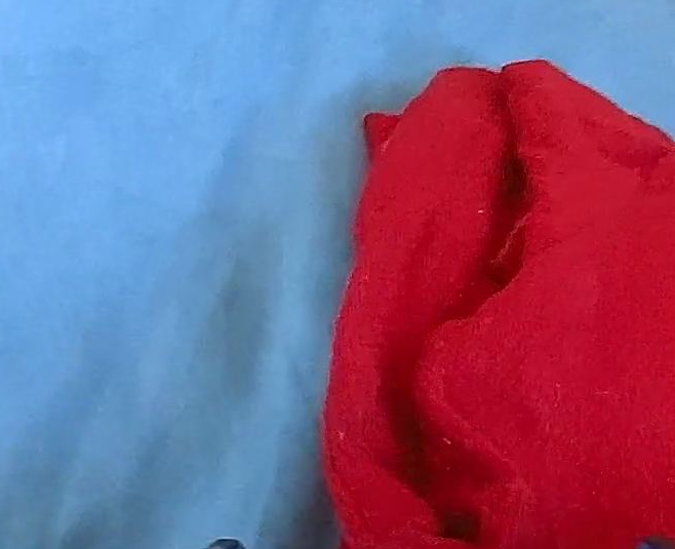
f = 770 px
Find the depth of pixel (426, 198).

Its depth is about 206 mm.

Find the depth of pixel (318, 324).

Its depth is about 208 mm.

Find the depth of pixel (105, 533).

Its depth is about 157 mm.

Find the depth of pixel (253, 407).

Its depth is about 187 mm.

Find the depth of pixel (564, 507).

Its depth is about 135 mm.

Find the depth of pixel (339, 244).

Its depth is about 231 mm.

